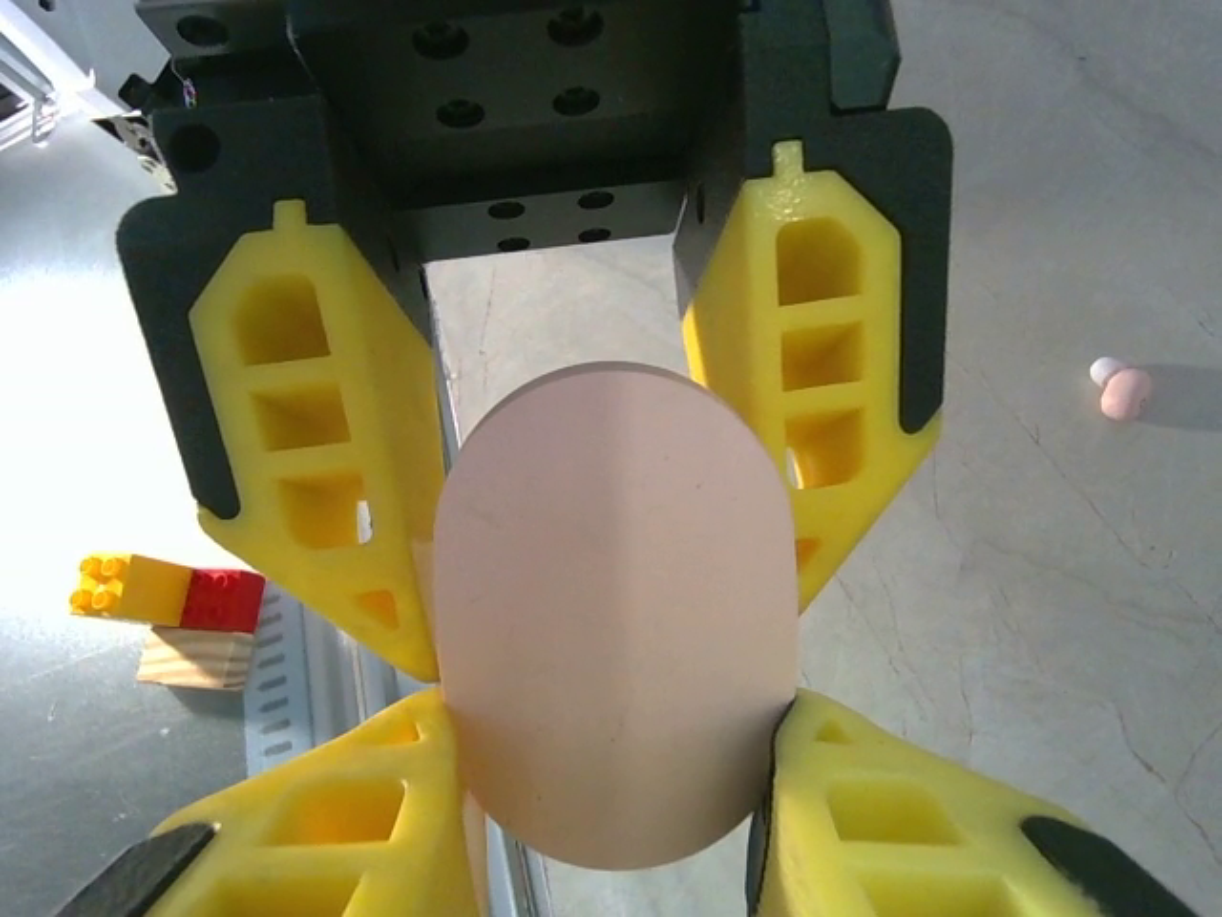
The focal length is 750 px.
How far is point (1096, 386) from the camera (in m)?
0.31
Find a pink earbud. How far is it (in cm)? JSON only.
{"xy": [1123, 388], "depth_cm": 29.5}
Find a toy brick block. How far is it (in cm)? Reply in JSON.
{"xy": [165, 593], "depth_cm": 38.1}
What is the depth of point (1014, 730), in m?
0.28
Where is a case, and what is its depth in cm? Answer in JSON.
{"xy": [613, 633], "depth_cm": 8.1}
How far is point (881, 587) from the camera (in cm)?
31.1
